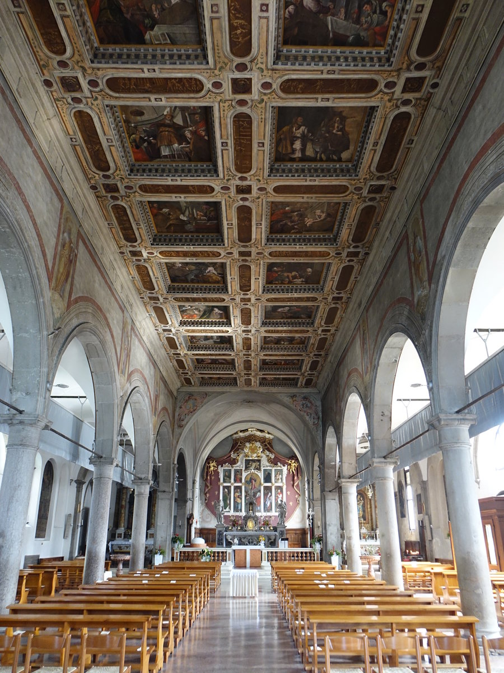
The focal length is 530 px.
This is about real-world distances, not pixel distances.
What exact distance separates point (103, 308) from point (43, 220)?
3784 mm

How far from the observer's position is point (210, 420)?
1136 inches

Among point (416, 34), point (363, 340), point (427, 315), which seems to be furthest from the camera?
point (363, 340)

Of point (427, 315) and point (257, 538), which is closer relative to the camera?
point (427, 315)

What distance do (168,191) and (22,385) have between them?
14.9ft

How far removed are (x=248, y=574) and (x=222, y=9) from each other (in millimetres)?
13581

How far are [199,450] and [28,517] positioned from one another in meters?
10.9

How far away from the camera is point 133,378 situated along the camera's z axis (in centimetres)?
1508

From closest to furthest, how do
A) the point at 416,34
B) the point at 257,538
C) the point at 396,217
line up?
the point at 416,34 → the point at 396,217 → the point at 257,538

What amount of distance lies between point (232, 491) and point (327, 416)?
16.5 meters

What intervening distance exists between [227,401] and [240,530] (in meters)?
8.23

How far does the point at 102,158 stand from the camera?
963 centimetres

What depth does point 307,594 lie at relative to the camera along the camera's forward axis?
8328 mm

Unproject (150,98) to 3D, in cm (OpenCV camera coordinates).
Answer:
(-159, -372, 833)

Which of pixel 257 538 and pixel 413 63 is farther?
pixel 257 538

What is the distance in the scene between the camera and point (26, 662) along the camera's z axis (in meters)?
5.00

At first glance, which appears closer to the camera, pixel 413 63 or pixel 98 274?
pixel 413 63

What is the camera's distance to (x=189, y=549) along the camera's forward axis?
75.8ft

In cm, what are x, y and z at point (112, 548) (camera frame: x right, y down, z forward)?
(-716, 1083, 2723)

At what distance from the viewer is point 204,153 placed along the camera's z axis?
966 cm

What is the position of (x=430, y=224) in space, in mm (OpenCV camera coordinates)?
(3025, -1904, 9016)

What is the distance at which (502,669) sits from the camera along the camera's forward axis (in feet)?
21.1

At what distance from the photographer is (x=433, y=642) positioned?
491cm
